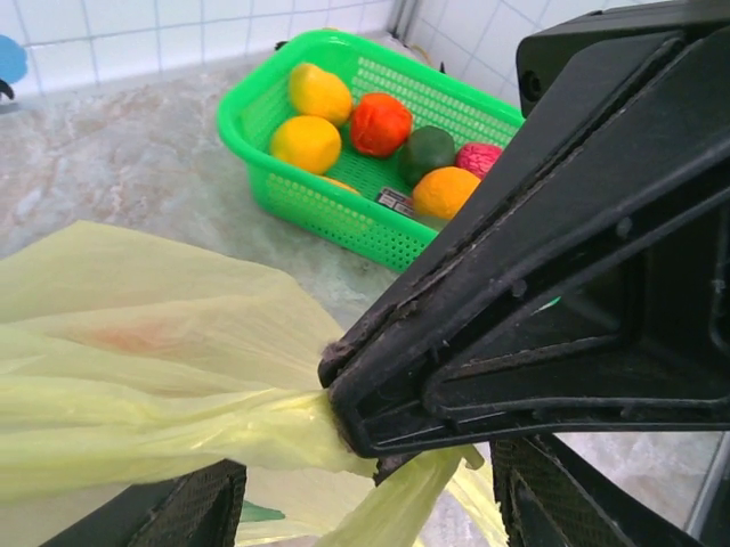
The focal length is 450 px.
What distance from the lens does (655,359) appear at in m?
0.083

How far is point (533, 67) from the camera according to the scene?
0.364ft

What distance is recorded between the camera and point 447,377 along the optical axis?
0.210 feet

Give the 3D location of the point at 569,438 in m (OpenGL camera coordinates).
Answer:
(0.185, -0.146, -0.399)

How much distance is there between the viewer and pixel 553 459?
0.068m

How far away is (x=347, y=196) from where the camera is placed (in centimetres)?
36.6

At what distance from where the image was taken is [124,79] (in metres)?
0.548

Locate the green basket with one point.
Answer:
[331,205]

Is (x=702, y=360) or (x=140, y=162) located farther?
(x=140, y=162)

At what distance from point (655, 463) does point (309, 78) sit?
49.8cm

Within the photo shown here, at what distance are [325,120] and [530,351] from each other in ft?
1.446

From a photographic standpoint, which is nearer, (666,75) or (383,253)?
(666,75)

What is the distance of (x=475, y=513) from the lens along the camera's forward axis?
33.9 centimetres

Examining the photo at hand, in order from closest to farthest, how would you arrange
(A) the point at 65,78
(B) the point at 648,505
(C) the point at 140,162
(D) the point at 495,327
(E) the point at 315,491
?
(D) the point at 495,327 → (E) the point at 315,491 → (B) the point at 648,505 → (C) the point at 140,162 → (A) the point at 65,78

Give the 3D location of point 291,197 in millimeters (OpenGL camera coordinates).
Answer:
(-66, 72, -412)

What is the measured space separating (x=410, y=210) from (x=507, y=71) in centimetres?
38.7

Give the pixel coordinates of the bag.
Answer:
(131, 339)

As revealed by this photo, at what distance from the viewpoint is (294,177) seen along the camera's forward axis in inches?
14.43
